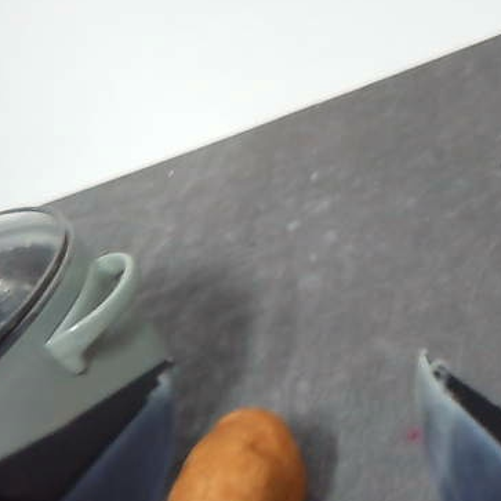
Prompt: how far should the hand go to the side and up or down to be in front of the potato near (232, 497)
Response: Move 3.3 centimetres to the left and 13.1 centimetres down.

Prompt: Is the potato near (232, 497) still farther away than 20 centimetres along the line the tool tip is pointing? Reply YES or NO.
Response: NO.

